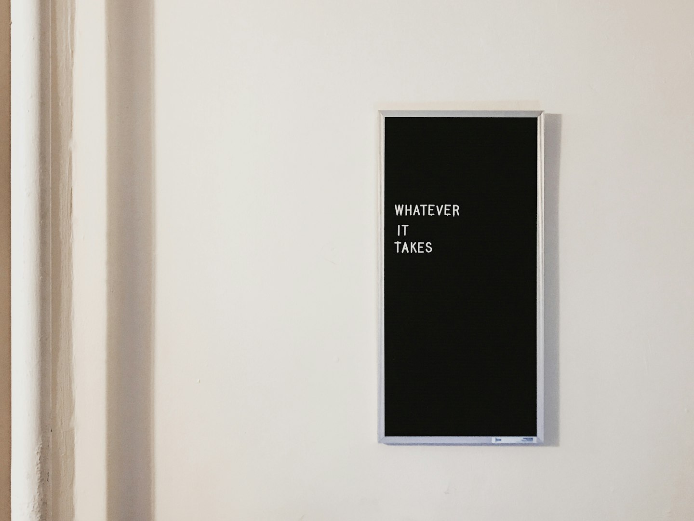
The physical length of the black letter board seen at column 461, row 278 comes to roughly 0.595 metres.
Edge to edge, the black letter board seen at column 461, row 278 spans 0.290 metres.
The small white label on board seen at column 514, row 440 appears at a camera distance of 1.039 metres.
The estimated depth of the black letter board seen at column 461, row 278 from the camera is 1.042 metres.
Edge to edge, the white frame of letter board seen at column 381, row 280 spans 0.295 metres.
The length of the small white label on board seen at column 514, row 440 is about 0.081 metres.
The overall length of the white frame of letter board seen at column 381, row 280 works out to 0.599 metres.
